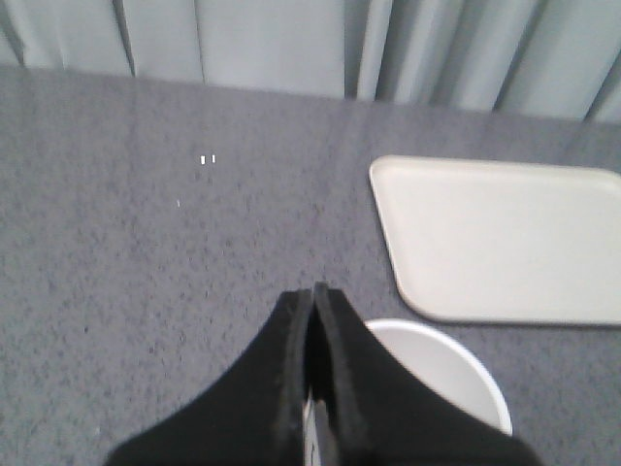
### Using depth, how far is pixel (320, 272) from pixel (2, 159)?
I'd say 12.5 inches.

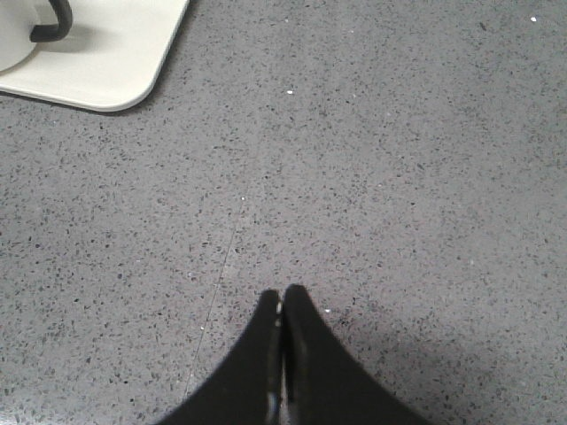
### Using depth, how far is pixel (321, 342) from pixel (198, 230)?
I'd say 8.6 inches.

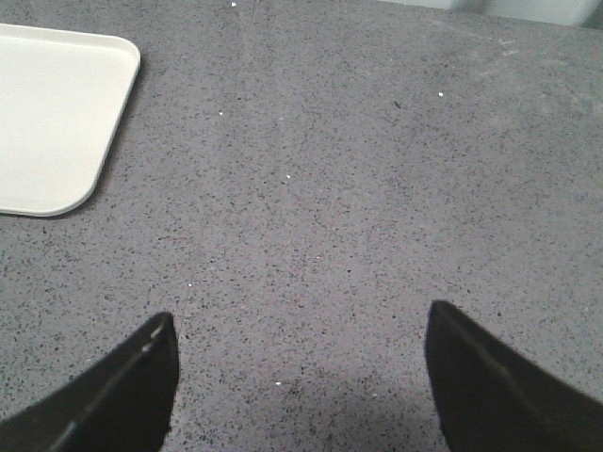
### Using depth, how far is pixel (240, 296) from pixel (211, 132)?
I'd say 6.7 inches.

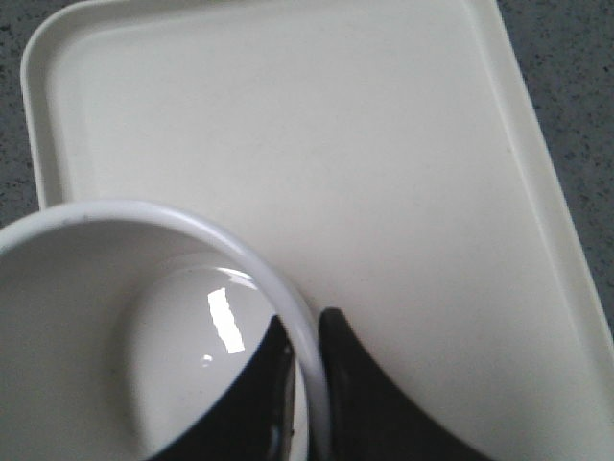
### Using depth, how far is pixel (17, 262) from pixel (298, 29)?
I'd say 6.5 inches.

